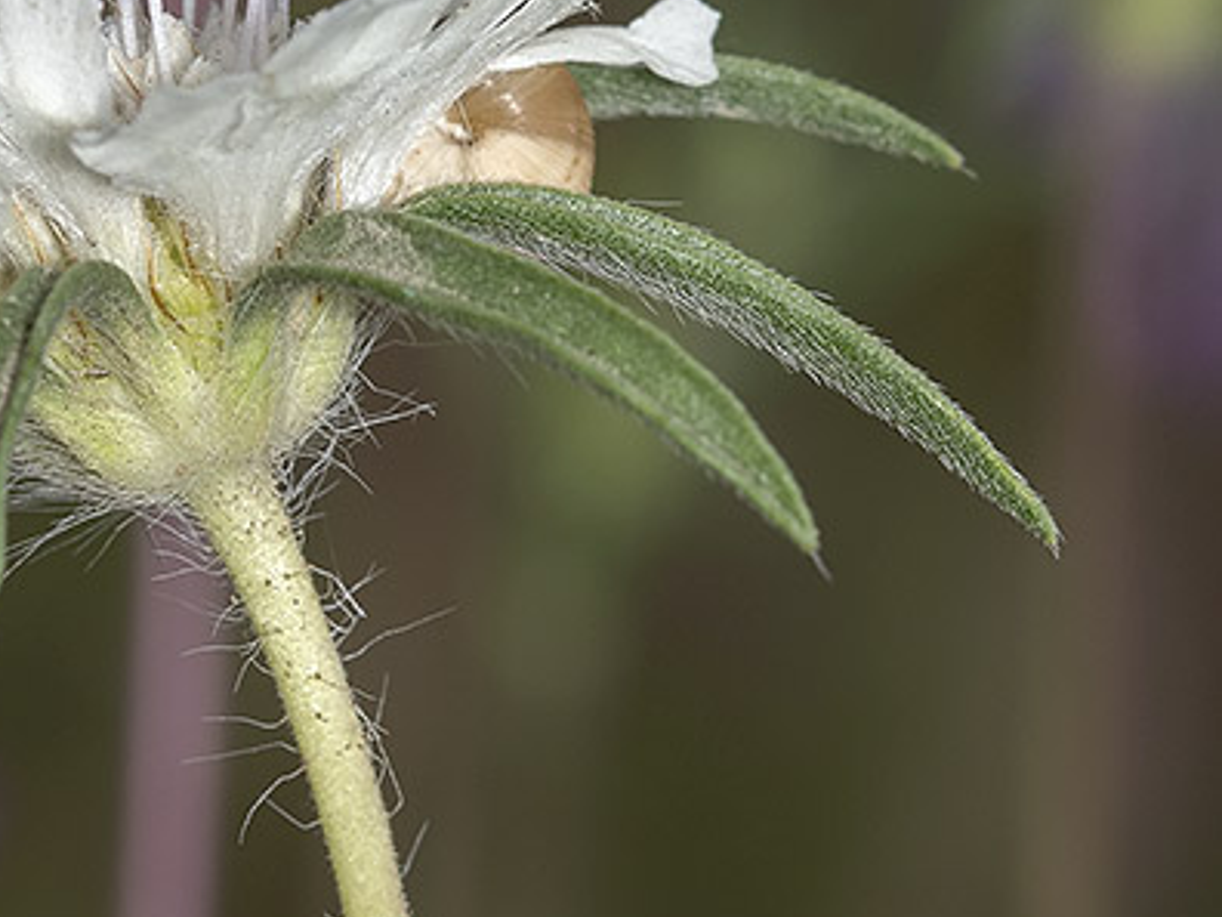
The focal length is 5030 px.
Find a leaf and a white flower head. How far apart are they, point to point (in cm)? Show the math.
Leaf: at (742, 313), depth ≈ 10.7 cm
White flower head: at (109, 97), depth ≈ 11.1 cm
Offset in the image plane ≈ 1.4 cm
Depth offset = 11.1 - 10.7 = 0.4 cm
Distance = sqrt(offset in the image plane^2 + depth offset^2) = sqrt(1.4^2 + 0.4^2) = 1.5 cm
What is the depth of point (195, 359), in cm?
10.8
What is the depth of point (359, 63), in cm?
10.3
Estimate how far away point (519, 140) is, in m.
0.111
